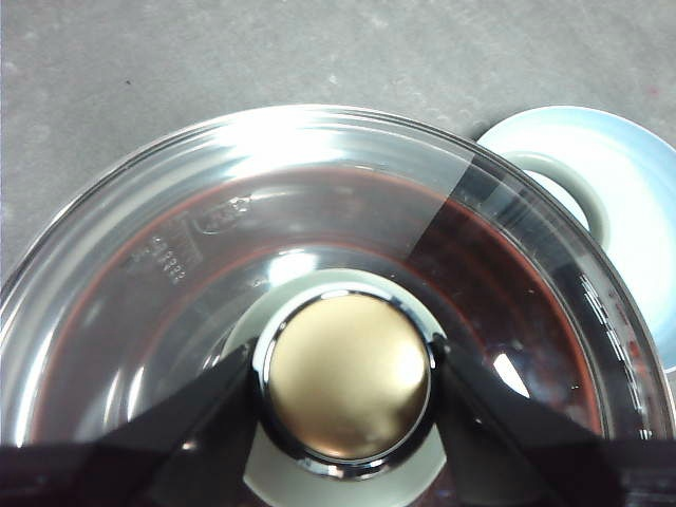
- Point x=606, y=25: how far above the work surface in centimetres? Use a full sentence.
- Relative to the work surface, the height of point x=606, y=25 is 0.0 centimeters.
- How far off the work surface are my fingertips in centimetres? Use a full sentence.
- The tool tip's height over the work surface is 17.6 centimeters.
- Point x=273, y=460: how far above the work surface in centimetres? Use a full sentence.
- Relative to the work surface, the height of point x=273, y=460 is 18.6 centimeters.
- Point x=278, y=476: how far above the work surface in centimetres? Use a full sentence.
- Measured up from the work surface, point x=278, y=476 is at 18.6 centimeters.
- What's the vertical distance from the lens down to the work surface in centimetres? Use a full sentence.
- The lens's height over the work surface is 30.9 centimeters.
